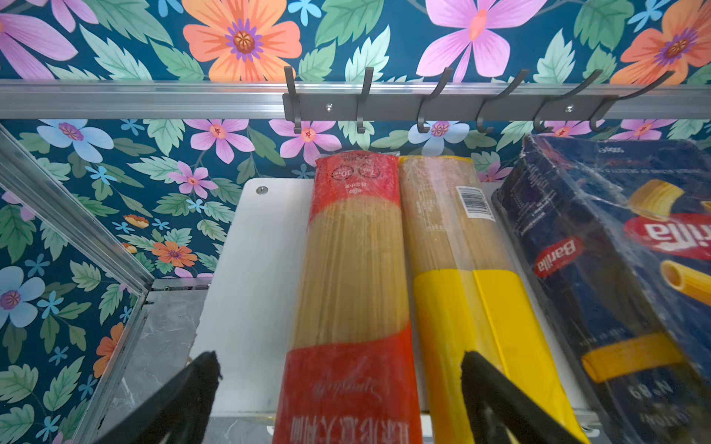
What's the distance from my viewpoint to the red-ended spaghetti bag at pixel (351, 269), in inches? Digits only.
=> 6.5
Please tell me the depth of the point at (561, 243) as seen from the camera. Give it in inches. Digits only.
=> 6.7
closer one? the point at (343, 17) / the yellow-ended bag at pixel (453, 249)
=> yellow-ended bag at pixel (453, 249)
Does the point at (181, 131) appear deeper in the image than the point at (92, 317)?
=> No.
